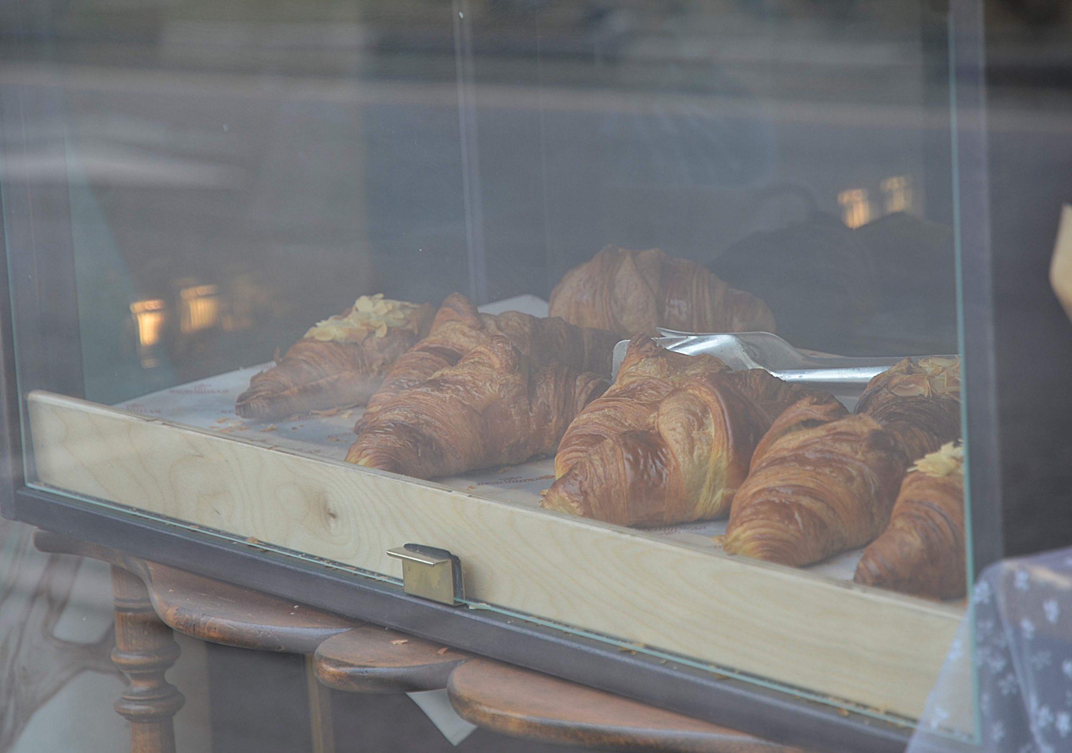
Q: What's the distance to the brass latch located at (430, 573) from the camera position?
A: It's roughly 82.8 cm from the lens.
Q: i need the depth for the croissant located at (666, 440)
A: Looks like 78.5 cm.
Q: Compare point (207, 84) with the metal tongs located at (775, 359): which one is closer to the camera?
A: The metal tongs located at (775, 359) is nearer the lens.
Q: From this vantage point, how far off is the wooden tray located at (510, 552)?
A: The camera is 80.3 cm from the wooden tray located at (510, 552).
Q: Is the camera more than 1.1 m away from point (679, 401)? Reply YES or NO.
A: NO
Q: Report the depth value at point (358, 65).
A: It's roughly 92.4 cm from the lens.
